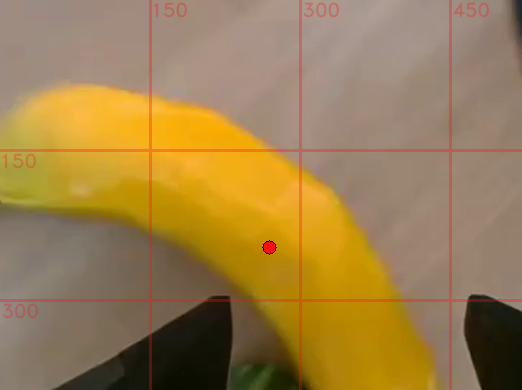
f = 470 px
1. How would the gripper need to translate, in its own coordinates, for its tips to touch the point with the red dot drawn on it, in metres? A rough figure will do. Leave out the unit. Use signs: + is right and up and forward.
(-0.02, 0.02, 0.00)
